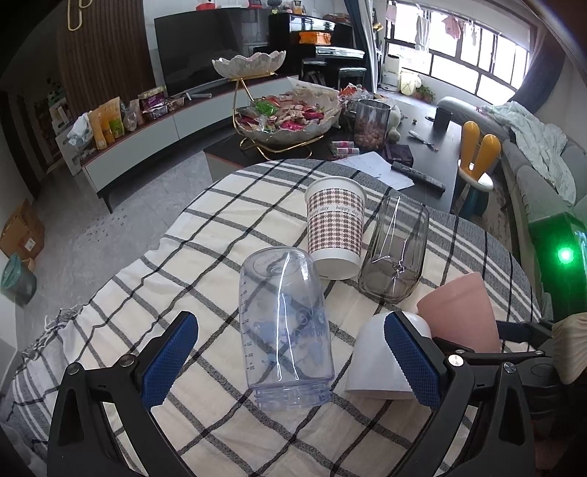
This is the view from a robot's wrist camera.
**Question:** Suppose a robot must pull the pink cup at 457,312, not push it, so it lines up with the image centre. Which side of the pink cup at 457,312 should the gripper hold, left or right?
A) left B) right
**Answer:** A

**Question:** To bring the camera into contact with one of the patterned paper cup at 335,201 or the pink cup at 457,312, which needs more travel?
A) the patterned paper cup B) the pink cup
**Answer:** A

**Question:** If you read the image row by row starting at the bottom edge, which of the pink cup at 457,312 or the patterned paper cup at 335,201 comes up first?
A) the pink cup B) the patterned paper cup
**Answer:** A

